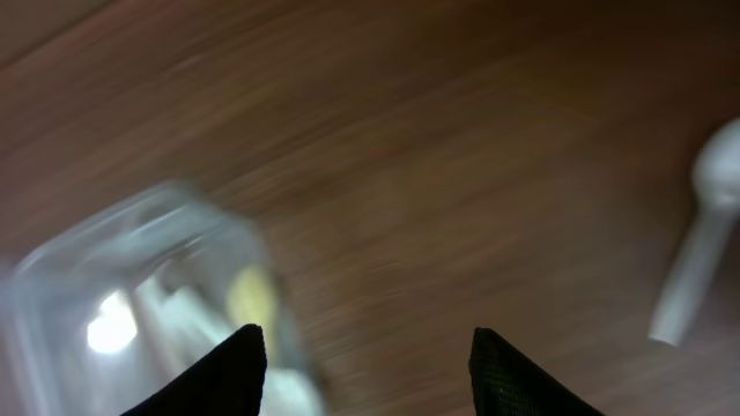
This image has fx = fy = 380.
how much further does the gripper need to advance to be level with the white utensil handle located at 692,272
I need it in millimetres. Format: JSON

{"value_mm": 153}

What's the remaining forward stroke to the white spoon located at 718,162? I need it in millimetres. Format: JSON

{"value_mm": 191}

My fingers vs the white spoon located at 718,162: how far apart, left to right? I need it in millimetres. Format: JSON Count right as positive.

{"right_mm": 256}

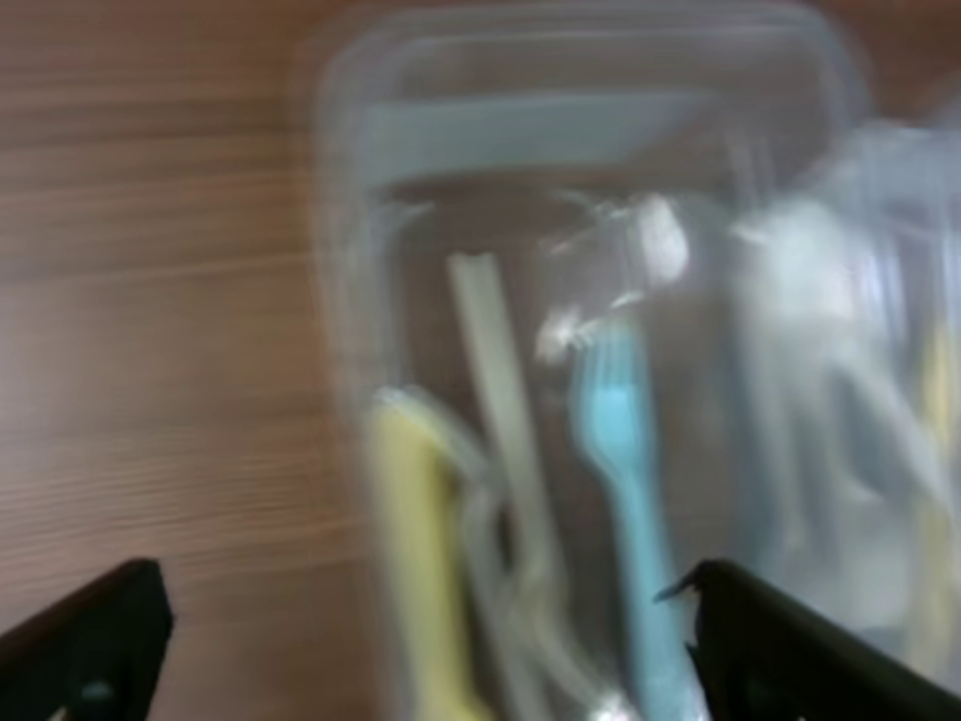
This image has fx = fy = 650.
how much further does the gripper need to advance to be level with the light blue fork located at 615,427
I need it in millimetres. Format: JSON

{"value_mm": 144}

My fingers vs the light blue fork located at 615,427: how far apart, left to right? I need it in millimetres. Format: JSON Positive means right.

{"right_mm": 70}

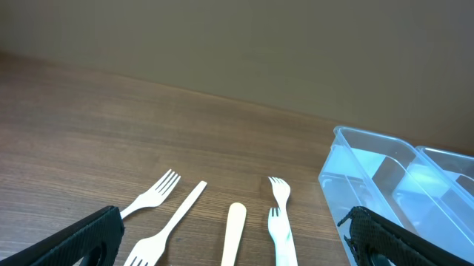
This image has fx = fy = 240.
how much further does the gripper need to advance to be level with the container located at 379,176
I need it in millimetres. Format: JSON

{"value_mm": 271}

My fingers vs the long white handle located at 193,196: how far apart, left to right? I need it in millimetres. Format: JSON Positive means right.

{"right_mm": -58}

